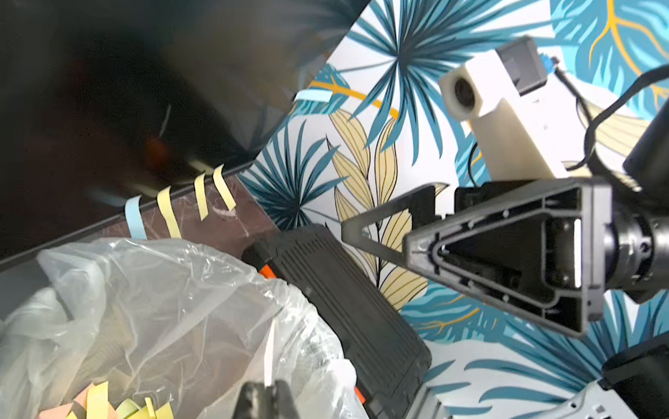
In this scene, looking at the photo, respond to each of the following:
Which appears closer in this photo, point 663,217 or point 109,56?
point 109,56

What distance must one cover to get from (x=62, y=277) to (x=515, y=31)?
2.540 feet

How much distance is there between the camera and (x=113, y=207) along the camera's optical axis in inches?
13.42

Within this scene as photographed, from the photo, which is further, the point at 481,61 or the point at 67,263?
the point at 481,61

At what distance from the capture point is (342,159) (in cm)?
87.9

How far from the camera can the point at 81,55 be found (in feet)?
0.60

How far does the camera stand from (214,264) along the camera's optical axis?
286 millimetres

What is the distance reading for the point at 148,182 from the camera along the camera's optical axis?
36.5 centimetres

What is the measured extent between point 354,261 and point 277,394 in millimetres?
791

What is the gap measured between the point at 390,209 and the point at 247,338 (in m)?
0.16

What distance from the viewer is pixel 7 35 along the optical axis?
139 millimetres

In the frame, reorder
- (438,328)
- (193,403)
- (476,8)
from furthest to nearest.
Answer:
(438,328) > (476,8) > (193,403)

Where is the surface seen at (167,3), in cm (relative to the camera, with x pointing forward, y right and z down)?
(21.0, -10.8, -12.4)

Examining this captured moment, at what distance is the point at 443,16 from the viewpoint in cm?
74.7

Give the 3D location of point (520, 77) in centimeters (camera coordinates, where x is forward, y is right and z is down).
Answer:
(23.4, 10.5, -7.3)

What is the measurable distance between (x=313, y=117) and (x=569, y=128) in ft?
1.62

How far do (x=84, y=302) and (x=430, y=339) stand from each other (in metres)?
0.76

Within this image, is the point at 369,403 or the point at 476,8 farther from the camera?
the point at 476,8

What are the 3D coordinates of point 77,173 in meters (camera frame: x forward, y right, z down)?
(0.252, -0.206, -0.026)

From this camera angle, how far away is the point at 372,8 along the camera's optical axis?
806mm

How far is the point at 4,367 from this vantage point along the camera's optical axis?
14.9 cm

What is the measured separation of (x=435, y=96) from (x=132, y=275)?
0.69 m

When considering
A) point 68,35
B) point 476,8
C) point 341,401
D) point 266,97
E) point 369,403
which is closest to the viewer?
point 68,35
